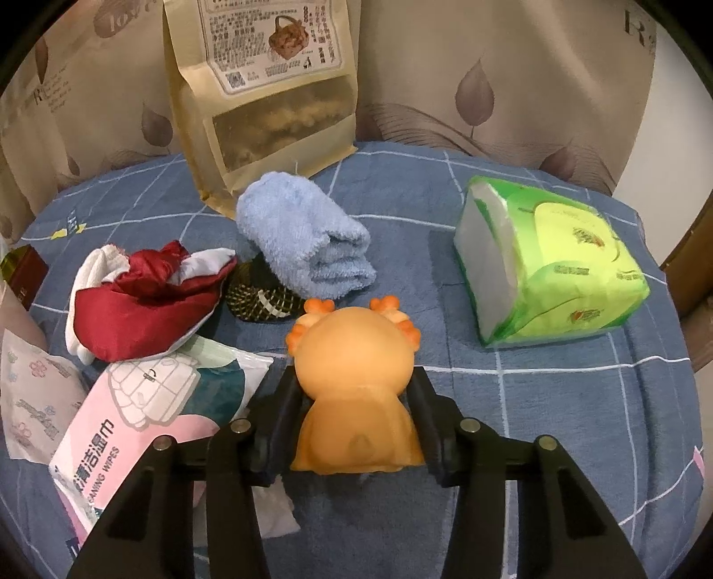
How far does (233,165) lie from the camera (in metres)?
0.179

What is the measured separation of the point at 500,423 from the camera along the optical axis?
0.416 feet

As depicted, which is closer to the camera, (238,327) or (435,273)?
(238,327)

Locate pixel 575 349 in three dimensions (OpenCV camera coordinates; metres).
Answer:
(0.162, 0.034, 0.151)

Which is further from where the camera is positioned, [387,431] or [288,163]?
[288,163]

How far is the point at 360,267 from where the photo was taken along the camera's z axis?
15.6 centimetres

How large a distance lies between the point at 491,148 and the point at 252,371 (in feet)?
1.252

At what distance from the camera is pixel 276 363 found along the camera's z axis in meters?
0.145

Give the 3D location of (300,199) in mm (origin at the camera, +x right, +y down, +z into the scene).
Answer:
(-34, -63, 157)

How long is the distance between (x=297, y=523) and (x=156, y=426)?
0.074 metres

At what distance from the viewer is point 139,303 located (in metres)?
0.100

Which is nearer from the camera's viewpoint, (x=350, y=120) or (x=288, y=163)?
(x=288, y=163)

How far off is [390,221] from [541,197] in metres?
0.119

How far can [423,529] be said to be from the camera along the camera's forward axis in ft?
0.314

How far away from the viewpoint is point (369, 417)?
8.8 cm

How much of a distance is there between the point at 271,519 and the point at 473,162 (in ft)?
1.257

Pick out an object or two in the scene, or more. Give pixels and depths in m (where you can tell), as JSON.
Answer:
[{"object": "flowered packet", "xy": [31, 396]}, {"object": "orange squishy animal toy", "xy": [354, 374], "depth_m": 0.098}, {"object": "green tissue pack", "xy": [548, 263], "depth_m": 0.108}, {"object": "kraft paper bag", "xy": [267, 103], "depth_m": 0.167}, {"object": "folded light-blue towel", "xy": [303, 235], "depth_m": 0.127}]

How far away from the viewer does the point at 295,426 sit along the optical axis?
90mm
